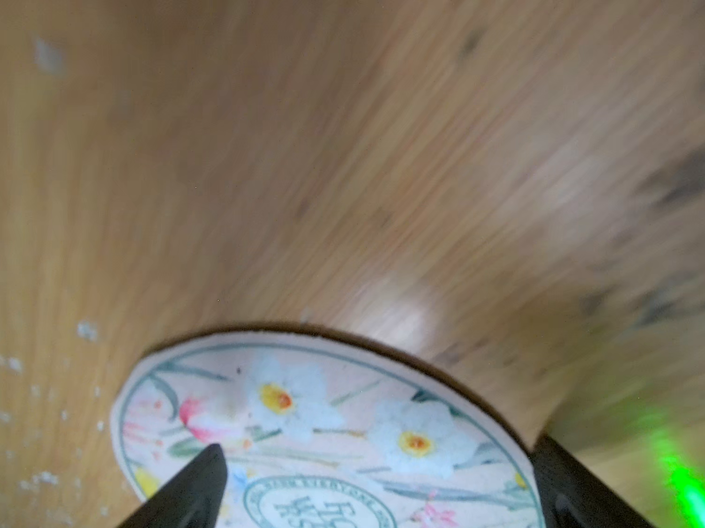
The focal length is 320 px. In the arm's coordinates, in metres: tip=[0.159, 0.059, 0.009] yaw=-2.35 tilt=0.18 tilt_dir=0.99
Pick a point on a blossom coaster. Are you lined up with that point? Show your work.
Blossom coaster: pixel (375, 472)
Spot straight below the gripper: (374, 445)
Gap right in the picture ≈ 0.001 m
Gap up in the picture ≈ -0.013 m
Picture right, in the arm's axes = (cos(yaw), sin(yaw)) = (cos(-2.35), sin(-2.35)) = (-0.703, -0.711)
Picture up, in the arm's axes = (-sin(yaw), cos(yaw)) = (0.711, -0.703)
Move = gap right × picture right + gap up × picture up = 0.001 × (-0.703, -0.711) + (-0.013) × (0.711, -0.703) = (-0.010, 0.008) m
New position = tip + move = (0.159, 0.059) + (-0.010, 0.008) = (0.149, 0.067) m
Length of the move = √((-0.010)² + 0.008²) = 0.013 m
Lined up (within 0.02 m)? 0.013 < 0.02, so yes
